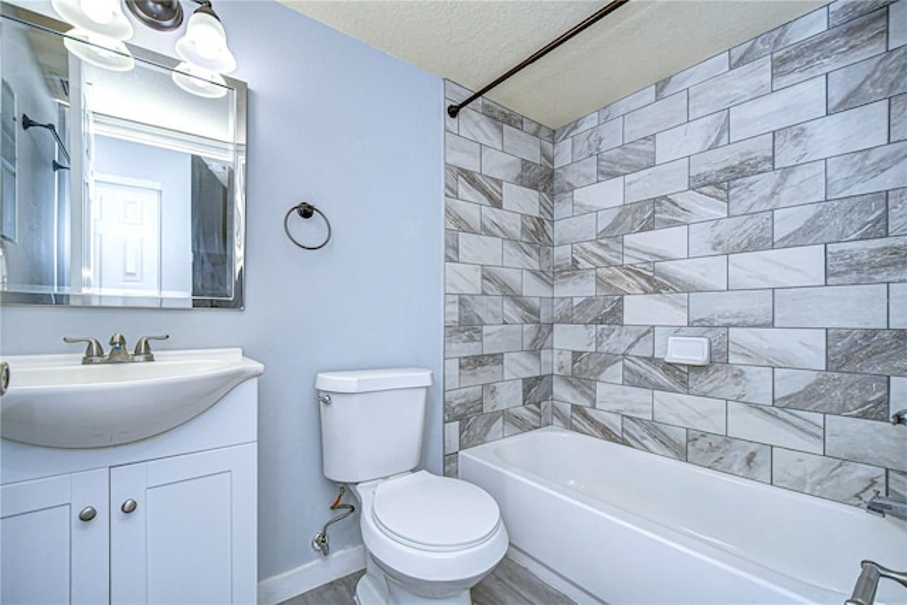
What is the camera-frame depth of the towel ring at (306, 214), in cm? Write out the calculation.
Edges: (306, 201), (306, 251)
True size across the view ≈ 19.9 cm
Size in pixels = 251 − 201 = 50 px
Focal length ≈ 400 px
Distance = focal length × true size / size in pixels = 400 × 19.9 / 50 = 159.2 cm
